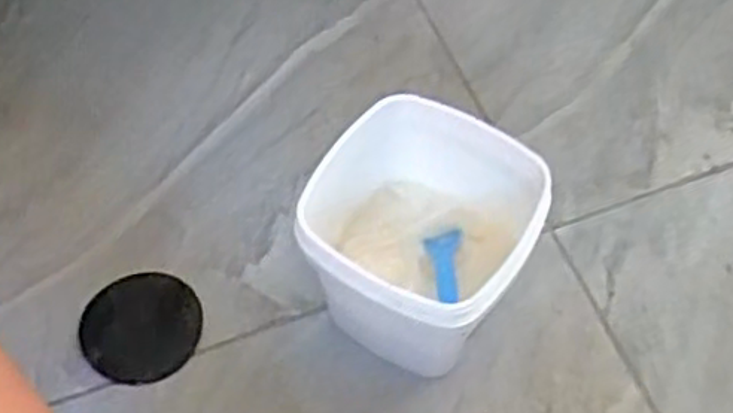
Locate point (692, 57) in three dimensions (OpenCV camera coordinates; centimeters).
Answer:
(20.0, -9.2, 56.0)

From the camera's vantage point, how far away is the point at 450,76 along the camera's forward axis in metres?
0.554

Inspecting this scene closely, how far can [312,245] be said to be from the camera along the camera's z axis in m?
0.387

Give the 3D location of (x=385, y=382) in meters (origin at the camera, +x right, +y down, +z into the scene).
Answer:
(0.009, 0.088, 0.452)

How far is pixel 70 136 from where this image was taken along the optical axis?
536 mm

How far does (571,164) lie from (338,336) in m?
0.167

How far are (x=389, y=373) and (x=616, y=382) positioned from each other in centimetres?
11.2

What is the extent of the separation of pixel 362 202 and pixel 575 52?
19.1cm

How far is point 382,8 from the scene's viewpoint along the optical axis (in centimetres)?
58.5

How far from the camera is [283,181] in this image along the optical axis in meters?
0.512

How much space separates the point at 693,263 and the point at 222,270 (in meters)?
0.250

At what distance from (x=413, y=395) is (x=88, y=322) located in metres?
0.171

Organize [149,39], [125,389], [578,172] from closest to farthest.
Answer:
[125,389]
[578,172]
[149,39]

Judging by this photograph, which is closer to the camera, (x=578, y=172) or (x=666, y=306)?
(x=666, y=306)

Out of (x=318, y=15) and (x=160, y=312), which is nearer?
(x=160, y=312)

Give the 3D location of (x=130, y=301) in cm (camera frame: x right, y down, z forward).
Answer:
(-12.4, 5.0, 47.5)

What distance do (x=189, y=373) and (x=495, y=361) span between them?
0.154 metres

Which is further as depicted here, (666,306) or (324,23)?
(324,23)

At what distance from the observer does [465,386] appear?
0.448 metres

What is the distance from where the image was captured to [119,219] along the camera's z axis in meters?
0.501

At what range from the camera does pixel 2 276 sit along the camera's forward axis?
18.96 inches

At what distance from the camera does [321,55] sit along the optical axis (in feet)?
1.848

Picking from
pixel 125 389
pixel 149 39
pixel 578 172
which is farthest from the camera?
pixel 149 39
